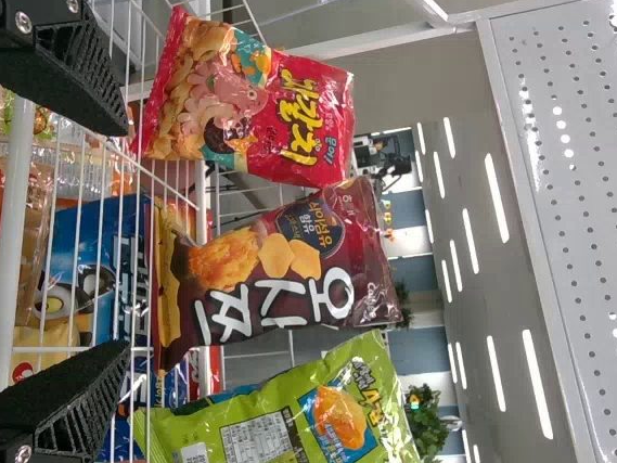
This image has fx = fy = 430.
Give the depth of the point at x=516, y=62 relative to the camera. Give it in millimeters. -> I'd estimate 450 millimeters.
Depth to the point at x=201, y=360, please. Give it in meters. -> Looks like 0.444 meters.
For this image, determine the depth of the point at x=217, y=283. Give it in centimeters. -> The camera is 36.2 centimeters from the point at x=217, y=283.
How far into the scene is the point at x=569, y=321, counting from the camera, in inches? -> Looks like 14.4 inches.
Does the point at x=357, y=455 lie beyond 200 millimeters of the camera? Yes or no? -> yes
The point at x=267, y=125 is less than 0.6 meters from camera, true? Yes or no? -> yes
